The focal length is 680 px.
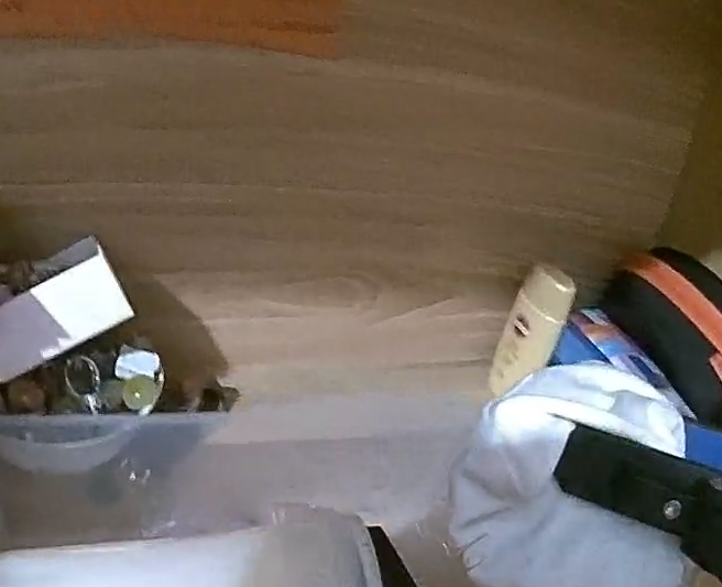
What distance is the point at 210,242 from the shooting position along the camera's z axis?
373 millimetres

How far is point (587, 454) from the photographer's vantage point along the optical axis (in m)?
0.17

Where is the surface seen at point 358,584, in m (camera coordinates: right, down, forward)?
(0.001, 0.041, 0.090)

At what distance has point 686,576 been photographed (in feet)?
0.52

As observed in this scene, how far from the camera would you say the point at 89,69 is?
29.5 centimetres

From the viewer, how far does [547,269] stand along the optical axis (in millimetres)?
448

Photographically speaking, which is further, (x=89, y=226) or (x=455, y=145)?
(x=455, y=145)

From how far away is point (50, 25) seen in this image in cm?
27.6

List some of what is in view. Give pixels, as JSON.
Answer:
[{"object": "clear plastic container", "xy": [228, 444]}]

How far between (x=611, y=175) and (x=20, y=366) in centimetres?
41.3

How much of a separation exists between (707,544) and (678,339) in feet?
1.07

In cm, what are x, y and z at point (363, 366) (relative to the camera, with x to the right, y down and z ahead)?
(0.2, 5.0, 46.8)

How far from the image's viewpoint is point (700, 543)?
0.14 metres

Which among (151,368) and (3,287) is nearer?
(3,287)

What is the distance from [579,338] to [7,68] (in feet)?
1.28

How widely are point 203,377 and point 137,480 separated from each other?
0.414 ft

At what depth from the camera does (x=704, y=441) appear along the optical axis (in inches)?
7.34

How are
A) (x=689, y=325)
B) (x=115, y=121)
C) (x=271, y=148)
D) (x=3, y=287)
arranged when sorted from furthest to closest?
(x=689, y=325) > (x=271, y=148) > (x=115, y=121) > (x=3, y=287)
